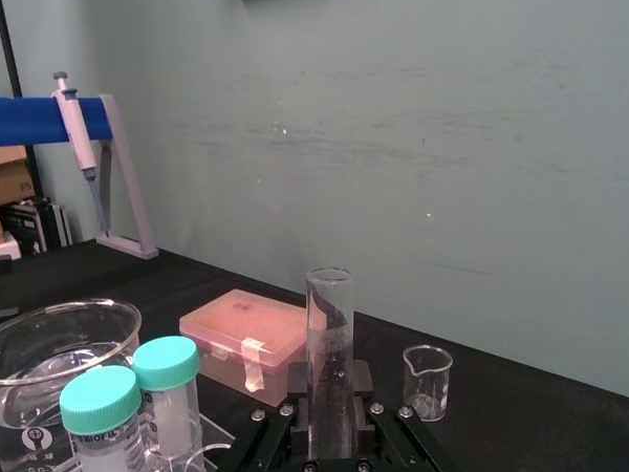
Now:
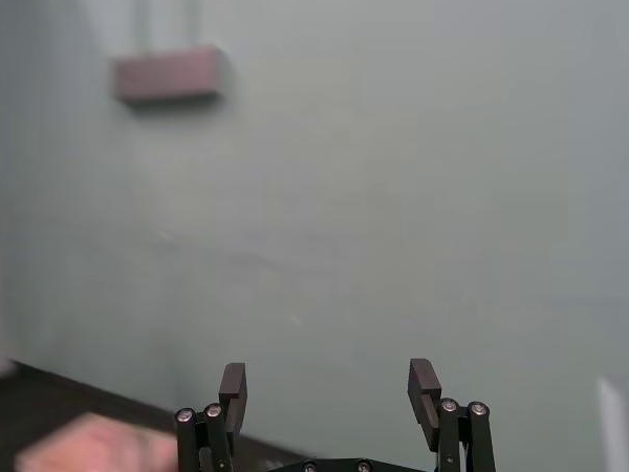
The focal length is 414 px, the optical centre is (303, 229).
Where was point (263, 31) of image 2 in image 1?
out of view
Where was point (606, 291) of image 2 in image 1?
out of view
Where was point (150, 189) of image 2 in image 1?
[266, 81]
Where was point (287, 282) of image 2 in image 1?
[417, 172]
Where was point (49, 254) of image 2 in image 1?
[177, 158]
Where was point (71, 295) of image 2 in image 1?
[199, 196]
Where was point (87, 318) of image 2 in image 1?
[215, 217]
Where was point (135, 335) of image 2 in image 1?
[259, 232]
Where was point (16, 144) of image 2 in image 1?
[137, 51]
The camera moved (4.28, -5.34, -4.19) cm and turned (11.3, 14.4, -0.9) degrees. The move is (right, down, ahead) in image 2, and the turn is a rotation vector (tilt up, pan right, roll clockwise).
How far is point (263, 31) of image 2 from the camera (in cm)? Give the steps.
Same point in image 1: out of view, so can't triangulate
Depth ~ 77.1 cm
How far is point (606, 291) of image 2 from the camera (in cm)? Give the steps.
Same point in image 1: out of view, so can't triangulate
Depth ~ 58.6 cm
